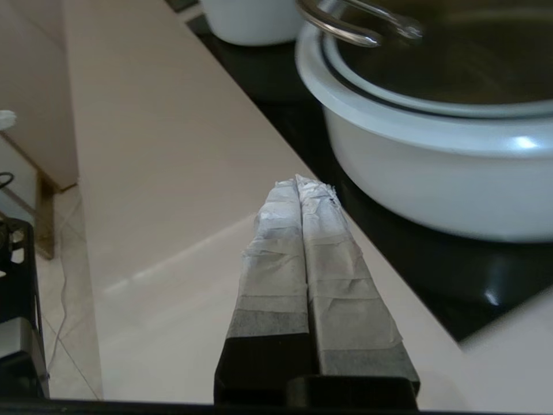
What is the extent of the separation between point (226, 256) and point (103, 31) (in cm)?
77.4

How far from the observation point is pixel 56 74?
160.7 centimetres

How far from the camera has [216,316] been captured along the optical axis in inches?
12.70

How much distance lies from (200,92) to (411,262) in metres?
0.42

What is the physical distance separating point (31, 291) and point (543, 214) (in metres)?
0.62

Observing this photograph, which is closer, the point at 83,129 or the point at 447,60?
the point at 447,60

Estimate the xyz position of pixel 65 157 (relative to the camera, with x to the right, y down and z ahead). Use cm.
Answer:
(-108.7, -25.9, 188.7)

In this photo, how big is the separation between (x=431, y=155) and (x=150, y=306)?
27.9 centimetres

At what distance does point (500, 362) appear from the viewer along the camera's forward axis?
0.829 feet

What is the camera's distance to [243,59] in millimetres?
618

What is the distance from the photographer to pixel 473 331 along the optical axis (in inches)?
10.63

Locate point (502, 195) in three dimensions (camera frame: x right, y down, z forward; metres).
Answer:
(0.163, -0.009, 0.272)

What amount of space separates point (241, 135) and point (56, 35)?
1.47m

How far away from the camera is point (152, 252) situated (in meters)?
0.40

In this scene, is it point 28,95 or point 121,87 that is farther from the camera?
point 28,95

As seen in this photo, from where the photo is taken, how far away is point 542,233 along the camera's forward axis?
0.970 ft

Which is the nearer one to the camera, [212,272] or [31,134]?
[212,272]

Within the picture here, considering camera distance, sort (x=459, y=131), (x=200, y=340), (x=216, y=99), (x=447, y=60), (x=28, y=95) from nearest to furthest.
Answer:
(x=459, y=131) → (x=200, y=340) → (x=447, y=60) → (x=216, y=99) → (x=28, y=95)

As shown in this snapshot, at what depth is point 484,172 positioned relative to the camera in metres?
0.26

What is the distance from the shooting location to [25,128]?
1.73 metres

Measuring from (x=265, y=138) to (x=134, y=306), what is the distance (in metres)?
0.25

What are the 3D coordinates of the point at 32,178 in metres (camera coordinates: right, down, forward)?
(-1.227, -0.146, 1.838)

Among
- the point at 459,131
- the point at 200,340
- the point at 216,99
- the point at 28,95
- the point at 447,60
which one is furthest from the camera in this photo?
the point at 28,95
